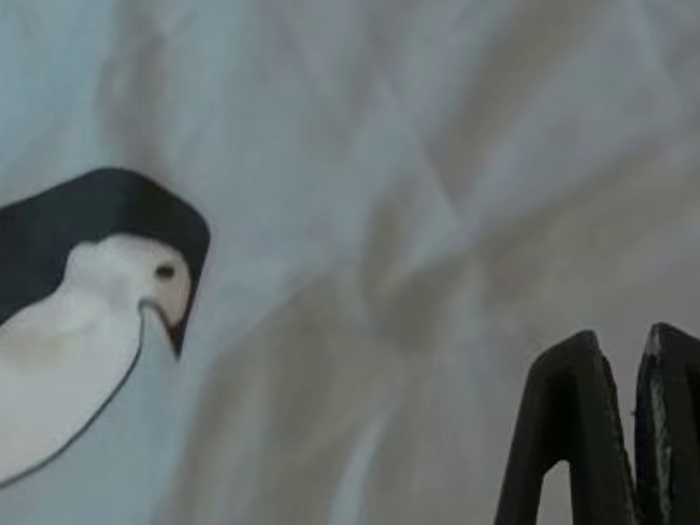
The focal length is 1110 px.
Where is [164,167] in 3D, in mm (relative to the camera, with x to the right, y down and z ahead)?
(-39, -19, 255)

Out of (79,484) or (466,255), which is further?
(79,484)

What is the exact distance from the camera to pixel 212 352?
234mm

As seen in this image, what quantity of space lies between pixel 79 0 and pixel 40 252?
6.1 cm

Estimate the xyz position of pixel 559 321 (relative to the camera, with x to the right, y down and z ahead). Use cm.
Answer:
(4.1, 1.1, 21.6)

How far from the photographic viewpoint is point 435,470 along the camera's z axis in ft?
0.71

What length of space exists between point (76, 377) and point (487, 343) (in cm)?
9.3

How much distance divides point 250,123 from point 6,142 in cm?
6.7

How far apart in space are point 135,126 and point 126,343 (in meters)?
0.05

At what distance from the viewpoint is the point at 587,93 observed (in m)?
0.23

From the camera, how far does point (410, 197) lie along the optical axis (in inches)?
9.11

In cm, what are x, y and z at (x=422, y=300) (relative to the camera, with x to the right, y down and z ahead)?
(1.5, 0.8, 22.3)

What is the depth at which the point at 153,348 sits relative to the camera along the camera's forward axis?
24.3cm

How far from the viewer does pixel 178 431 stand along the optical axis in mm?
235

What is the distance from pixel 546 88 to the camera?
234 mm

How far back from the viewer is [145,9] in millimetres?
274

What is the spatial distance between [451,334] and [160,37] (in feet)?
0.33

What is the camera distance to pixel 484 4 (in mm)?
247

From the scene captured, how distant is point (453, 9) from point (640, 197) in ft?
0.20
